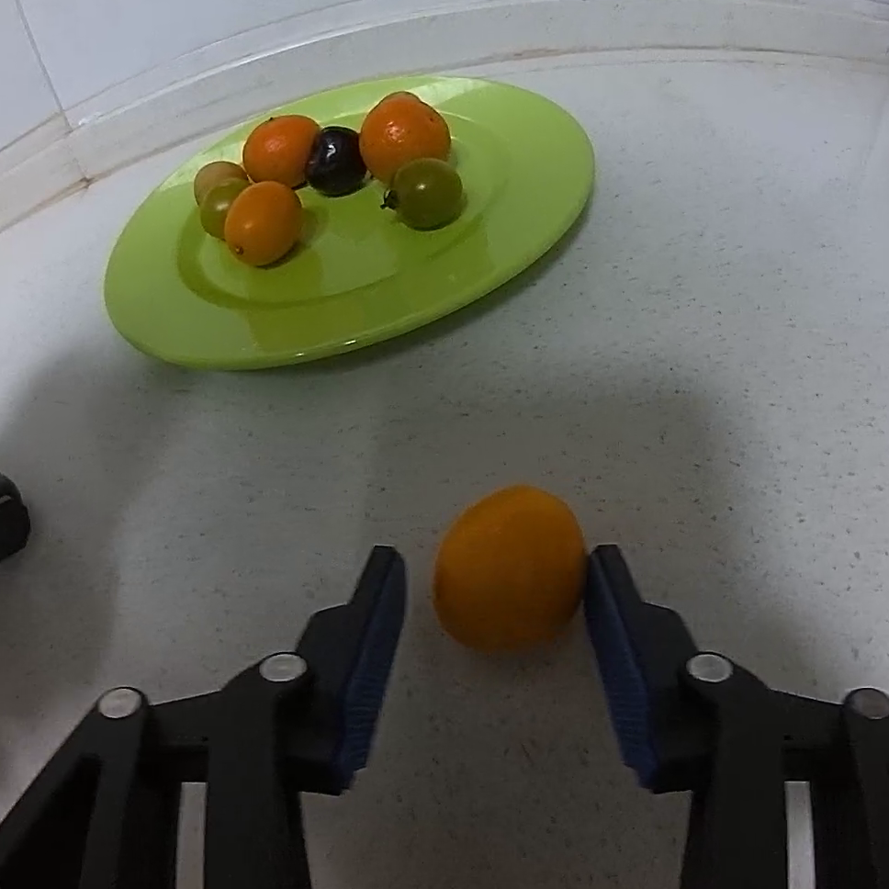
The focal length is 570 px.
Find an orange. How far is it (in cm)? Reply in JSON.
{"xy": [513, 557], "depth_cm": 10.5}
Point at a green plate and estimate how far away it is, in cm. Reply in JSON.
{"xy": [360, 280], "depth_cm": 19.6}
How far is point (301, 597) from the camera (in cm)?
13.2
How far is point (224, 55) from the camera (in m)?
0.30
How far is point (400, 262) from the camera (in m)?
0.20
